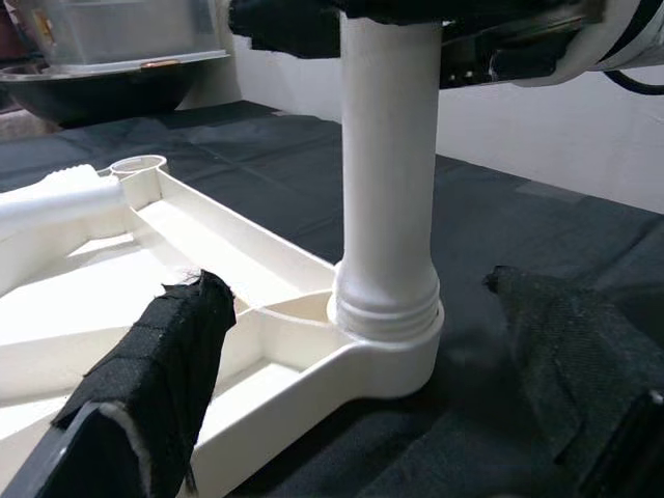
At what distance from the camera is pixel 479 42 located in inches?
5.72

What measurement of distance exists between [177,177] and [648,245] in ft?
1.507

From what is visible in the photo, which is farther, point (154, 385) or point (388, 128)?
point (388, 128)

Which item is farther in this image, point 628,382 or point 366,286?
point 366,286

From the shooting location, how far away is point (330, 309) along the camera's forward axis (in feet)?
0.697

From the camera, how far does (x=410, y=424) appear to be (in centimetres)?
19.5

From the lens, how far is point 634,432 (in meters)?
0.060

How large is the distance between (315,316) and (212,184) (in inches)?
11.35

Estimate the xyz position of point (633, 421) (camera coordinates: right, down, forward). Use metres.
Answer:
(0.043, 0.025, 0.060)

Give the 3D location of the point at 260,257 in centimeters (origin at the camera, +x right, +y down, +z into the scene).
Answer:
(-5.2, 0.6, 30.6)

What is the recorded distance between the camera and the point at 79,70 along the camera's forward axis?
0.758 metres

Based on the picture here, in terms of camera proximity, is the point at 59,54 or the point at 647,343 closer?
the point at 647,343

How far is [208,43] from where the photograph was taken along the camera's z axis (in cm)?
80.9

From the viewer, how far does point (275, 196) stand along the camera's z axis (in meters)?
0.434

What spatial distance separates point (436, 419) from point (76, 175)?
0.342m

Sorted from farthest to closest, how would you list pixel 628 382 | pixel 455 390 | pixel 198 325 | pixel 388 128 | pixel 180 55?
pixel 180 55, pixel 455 390, pixel 388 128, pixel 198 325, pixel 628 382

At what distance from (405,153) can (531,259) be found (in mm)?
205

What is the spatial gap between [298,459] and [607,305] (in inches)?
5.91

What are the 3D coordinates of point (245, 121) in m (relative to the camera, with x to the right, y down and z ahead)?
(-0.153, -0.224, 0.737)

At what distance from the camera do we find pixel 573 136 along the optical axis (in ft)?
1.512

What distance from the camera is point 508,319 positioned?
0.310 feet

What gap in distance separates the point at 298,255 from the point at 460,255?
13.5 cm

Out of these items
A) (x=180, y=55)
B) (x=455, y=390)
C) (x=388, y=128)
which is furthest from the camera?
(x=180, y=55)
